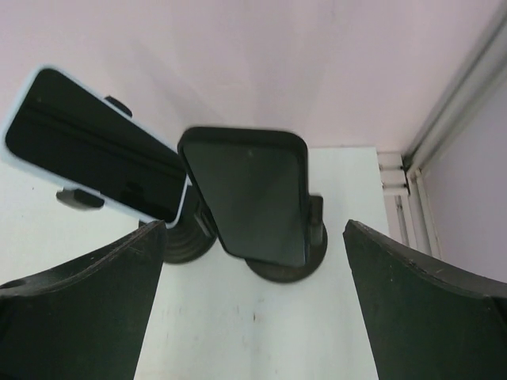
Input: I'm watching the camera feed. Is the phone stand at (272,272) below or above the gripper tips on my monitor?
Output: below
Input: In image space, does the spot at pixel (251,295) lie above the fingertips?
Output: no
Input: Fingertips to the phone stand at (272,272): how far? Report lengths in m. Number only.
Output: 0.250
